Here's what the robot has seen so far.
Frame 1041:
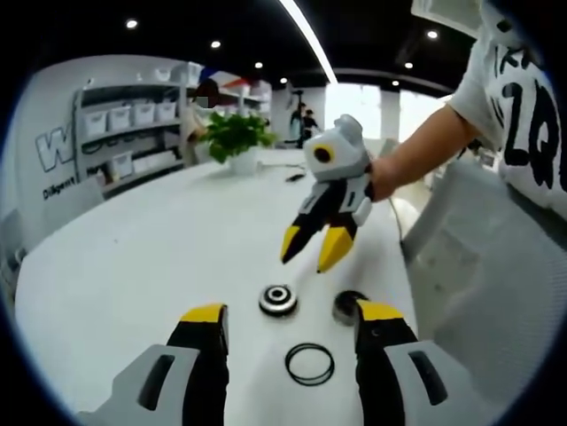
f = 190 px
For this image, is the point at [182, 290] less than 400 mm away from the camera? Yep.
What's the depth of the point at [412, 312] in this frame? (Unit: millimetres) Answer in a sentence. The camera is 175 mm from the point at [412, 312].
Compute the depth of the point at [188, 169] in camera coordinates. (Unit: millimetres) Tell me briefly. Depth: 1086 mm.
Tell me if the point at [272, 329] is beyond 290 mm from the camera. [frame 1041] Nope.
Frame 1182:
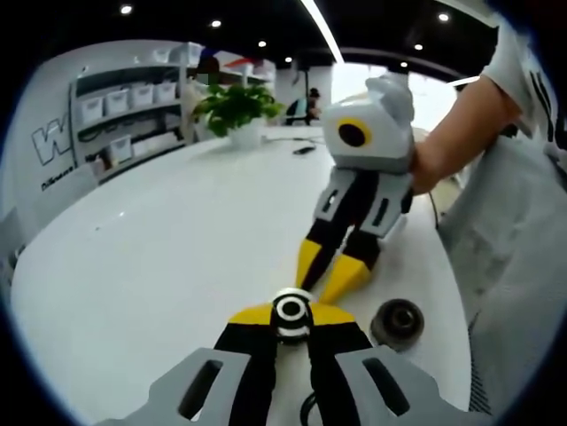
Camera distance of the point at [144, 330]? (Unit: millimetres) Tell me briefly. 107 mm or so.
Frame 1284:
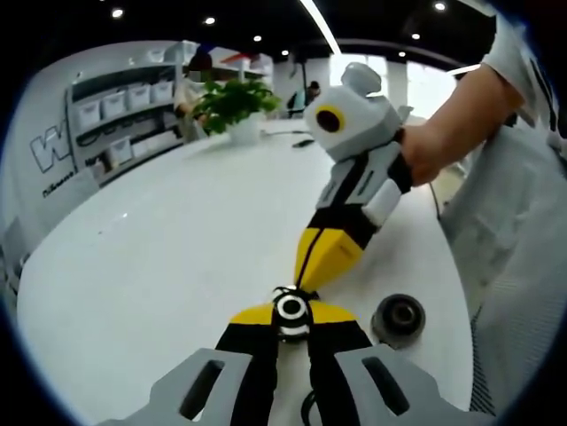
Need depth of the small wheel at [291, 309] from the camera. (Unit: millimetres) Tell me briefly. 122 mm, roughly.
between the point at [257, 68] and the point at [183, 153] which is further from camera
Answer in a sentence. The point at [257, 68] sits farther back.
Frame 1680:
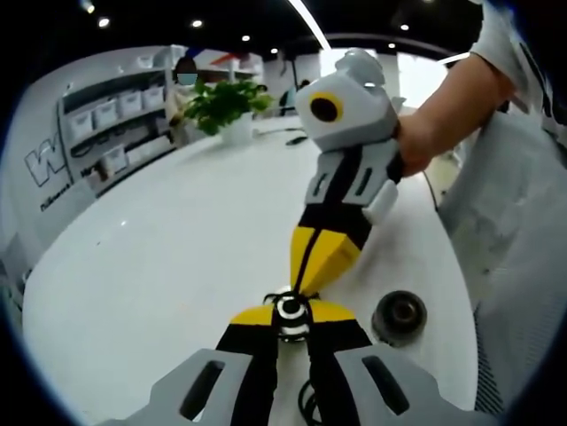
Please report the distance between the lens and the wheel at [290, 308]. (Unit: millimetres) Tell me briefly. 124 mm, roughly.
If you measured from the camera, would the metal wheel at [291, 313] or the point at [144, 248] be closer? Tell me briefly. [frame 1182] The metal wheel at [291, 313], by the look of it.
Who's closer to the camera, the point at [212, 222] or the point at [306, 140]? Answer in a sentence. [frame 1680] The point at [212, 222] is closest.
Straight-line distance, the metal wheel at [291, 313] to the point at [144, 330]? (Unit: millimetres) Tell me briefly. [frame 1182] roughly 134 mm
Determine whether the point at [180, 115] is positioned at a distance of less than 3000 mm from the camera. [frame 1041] Yep.
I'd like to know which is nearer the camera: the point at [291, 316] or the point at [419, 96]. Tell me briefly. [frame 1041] Should be the point at [291, 316].
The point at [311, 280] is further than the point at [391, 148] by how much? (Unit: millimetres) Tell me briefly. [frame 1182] Something like 28 mm.
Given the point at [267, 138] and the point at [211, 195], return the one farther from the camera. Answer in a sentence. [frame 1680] The point at [267, 138] lies farther out.
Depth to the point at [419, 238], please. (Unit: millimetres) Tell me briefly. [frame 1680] 182 mm.
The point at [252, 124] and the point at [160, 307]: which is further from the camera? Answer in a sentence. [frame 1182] The more distant is the point at [252, 124].
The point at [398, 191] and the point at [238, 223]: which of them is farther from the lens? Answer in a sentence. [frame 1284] It would be the point at [238, 223].
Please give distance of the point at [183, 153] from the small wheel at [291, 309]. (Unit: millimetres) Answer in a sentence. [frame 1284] It comes to 940 mm.
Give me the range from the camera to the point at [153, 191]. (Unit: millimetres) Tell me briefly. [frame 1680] Around 433 mm.
